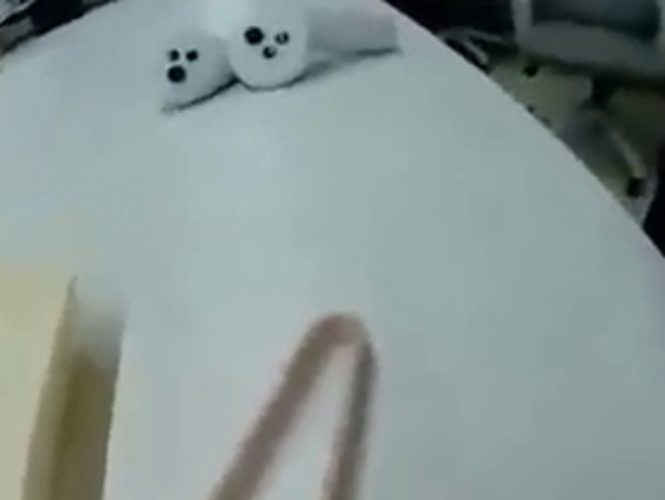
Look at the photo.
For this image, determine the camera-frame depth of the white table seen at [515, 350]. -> About 16.1 centimeters.
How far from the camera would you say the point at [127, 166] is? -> About 32.6 centimeters.
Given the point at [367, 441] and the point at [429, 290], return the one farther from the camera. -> The point at [429, 290].
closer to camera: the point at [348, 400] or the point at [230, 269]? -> The point at [348, 400].
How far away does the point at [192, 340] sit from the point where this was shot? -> About 18.8 centimeters.
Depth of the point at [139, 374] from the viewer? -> About 17.9 centimeters.
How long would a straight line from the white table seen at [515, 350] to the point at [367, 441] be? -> About 6.0 centimeters.
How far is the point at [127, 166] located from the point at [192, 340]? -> About 18.8 centimeters.
